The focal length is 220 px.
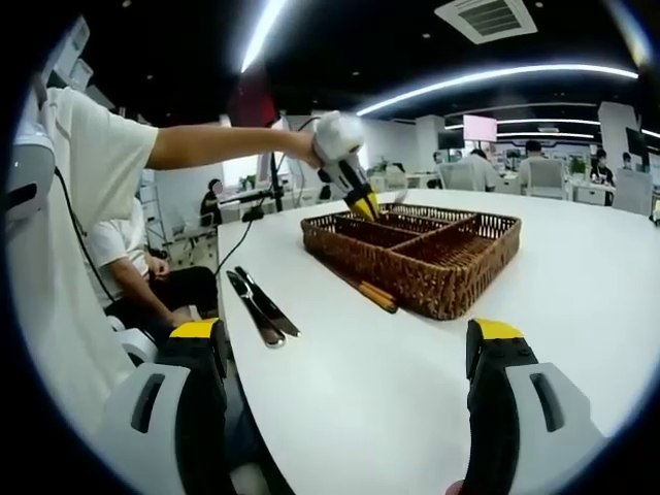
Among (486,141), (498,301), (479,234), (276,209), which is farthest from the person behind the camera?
(486,141)

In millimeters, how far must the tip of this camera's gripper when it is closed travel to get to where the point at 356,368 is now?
50

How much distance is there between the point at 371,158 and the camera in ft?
15.93

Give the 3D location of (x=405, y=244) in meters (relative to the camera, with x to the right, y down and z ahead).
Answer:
(0.078, 0.017, 0.256)

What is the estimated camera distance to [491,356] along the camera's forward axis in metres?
0.06

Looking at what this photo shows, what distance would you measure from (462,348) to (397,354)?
0.05 meters

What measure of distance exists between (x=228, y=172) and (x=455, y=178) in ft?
11.58

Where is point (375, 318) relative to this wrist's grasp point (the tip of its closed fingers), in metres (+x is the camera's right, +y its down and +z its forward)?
(0.022, 0.030, 0.071)

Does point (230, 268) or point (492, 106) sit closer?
point (230, 268)

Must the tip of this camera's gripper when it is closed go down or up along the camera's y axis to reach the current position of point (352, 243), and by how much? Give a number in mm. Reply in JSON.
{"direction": "up", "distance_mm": 39}

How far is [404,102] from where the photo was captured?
159.44 inches

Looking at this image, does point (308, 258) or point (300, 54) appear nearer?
point (308, 258)

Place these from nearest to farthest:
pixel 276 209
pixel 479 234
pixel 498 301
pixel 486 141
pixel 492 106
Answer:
pixel 498 301 → pixel 479 234 → pixel 276 209 → pixel 486 141 → pixel 492 106

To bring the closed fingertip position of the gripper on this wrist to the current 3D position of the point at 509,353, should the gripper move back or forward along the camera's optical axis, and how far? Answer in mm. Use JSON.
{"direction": "back", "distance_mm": 71}

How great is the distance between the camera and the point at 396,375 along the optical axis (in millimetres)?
127

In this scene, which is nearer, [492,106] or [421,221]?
[421,221]

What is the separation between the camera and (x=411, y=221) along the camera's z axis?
1.299 feet

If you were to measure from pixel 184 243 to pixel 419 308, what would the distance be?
357.6cm

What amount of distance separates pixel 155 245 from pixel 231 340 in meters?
3.67

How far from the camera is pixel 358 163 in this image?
0.40 meters

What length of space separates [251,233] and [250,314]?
0.45 meters

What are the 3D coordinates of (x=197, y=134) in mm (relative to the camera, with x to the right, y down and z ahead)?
(-264, -177, 307)

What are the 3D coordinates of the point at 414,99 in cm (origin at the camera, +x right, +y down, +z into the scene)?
(154.7, -280.0, 384.0)

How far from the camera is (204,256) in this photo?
248.4cm

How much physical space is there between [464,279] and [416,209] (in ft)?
1.11

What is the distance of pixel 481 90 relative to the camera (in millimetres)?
2902

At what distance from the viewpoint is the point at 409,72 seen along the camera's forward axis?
2720 mm
